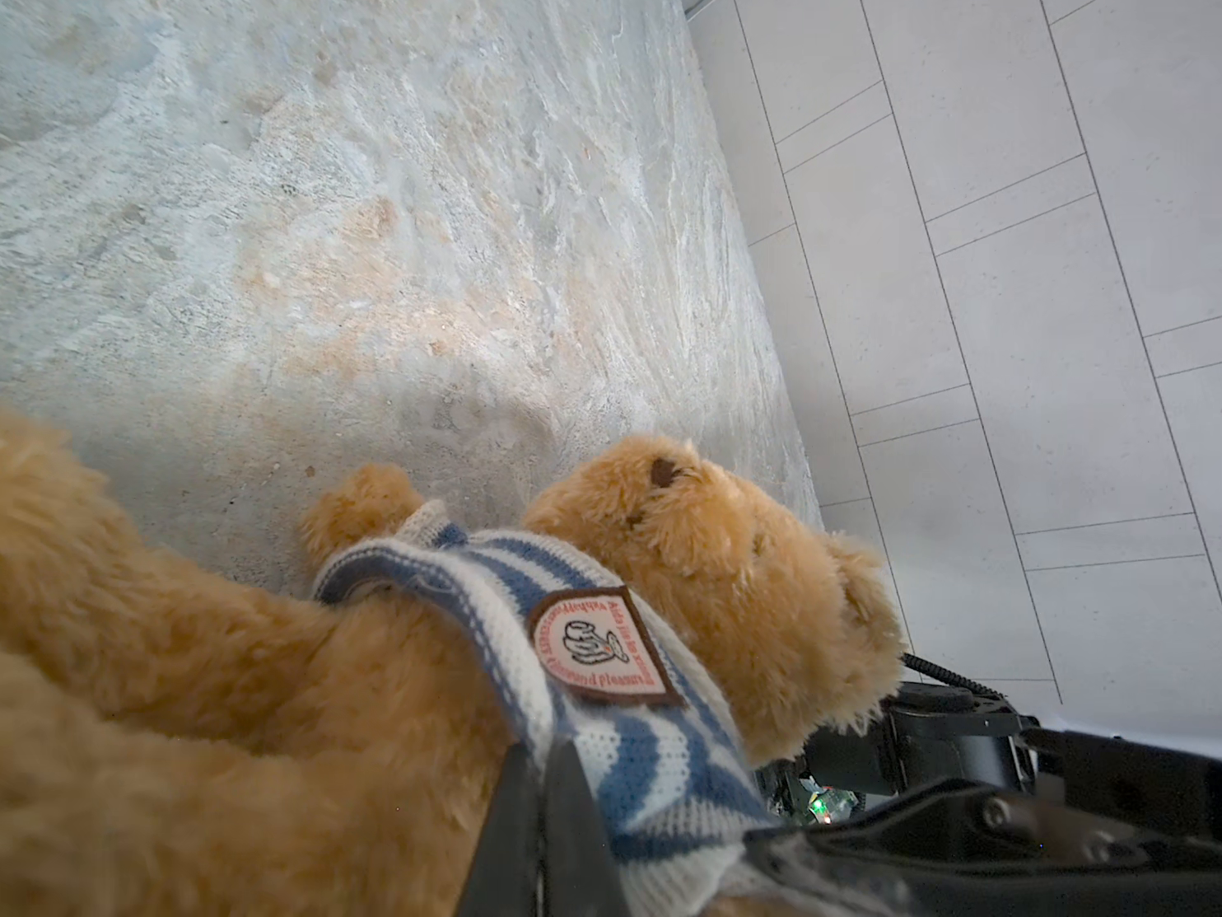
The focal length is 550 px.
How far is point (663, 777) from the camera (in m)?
0.108
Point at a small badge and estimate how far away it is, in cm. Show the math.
Position in the image: (596, 651)
Endpoints: (565, 591), (622, 703)
Size in the image = sqrt((622 - 565)**2 + (703 - 591)**2) = 126 px
Real size ~ 3.0 cm
Depth = focal length * real size / size in the image = 550 * 3.0 / 126 = 13.1 cm
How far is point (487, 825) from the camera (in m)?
0.073
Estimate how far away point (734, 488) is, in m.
0.171
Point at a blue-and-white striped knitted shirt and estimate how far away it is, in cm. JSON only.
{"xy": [678, 798], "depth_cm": 10.7}
